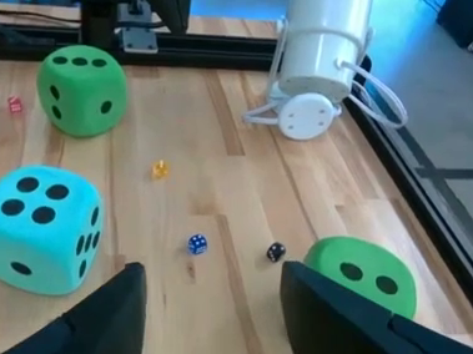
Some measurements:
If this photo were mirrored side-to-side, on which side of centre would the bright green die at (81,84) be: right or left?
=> right
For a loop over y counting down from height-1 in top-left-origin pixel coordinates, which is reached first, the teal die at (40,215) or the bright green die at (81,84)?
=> the teal die
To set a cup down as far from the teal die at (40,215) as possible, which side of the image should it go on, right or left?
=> right
